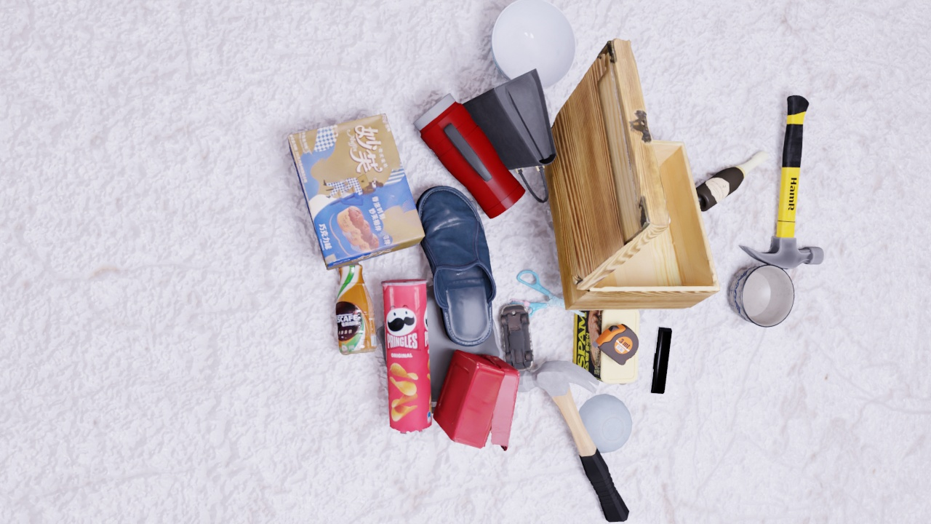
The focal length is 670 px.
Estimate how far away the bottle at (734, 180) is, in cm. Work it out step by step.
Edge pixels: (698, 200), (766, 154)
Physical size parallel to the image plane ~ 15.1 cm
Size in the image = sqrt((766 - 698)**2 + (200 - 154)**2) = 82 px
Depth = focal length * physical size / size in the image = 670 * 15.1 / 82 = 123.4 cm
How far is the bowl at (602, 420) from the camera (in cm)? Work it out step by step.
Edge pixels: (594, 395), (621, 447)
Physical size parallel to the image plane ~ 10.3 cm
Size in the image = sqrt((621 - 594)**2 + (447 - 395)**2) = 59 px
Depth = focal length * physical size / size in the image = 670 * 10.3 / 59 = 117.0 cm
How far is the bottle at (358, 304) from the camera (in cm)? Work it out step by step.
Edge pixels: (349, 265), (358, 353)
Physical size parallel to the image plane ~ 13.9 cm
Size in the image = sqrt((358 - 349)**2 + (353 - 265)**2) = 88 px
Depth = focal length * physical size / size in the image = 670 * 13.9 / 88 = 105.8 cm
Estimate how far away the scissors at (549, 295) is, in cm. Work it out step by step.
Edge pixels: (526, 269), (583, 317)
Physical size parallel to the image plane ~ 12.8 cm
Size in the image = sqrt((583 - 526)**2 + (317 - 269)**2) = 75 px
Depth = focal length * physical size / size in the image = 670 * 12.8 / 75 = 114.3 cm
